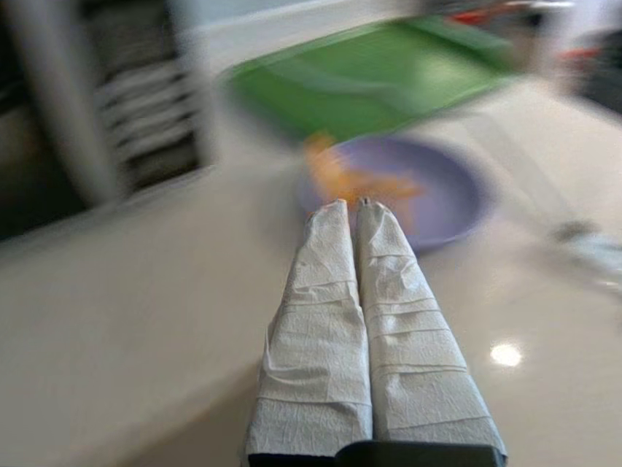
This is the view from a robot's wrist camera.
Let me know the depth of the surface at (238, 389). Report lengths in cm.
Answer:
37.5 cm.
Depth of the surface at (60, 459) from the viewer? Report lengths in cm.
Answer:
33.4 cm.
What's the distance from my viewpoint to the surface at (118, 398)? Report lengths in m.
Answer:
0.369 m.
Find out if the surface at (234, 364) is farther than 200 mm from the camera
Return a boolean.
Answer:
True
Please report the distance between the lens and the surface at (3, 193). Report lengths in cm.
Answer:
39.3 cm.
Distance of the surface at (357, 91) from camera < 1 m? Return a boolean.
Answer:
True
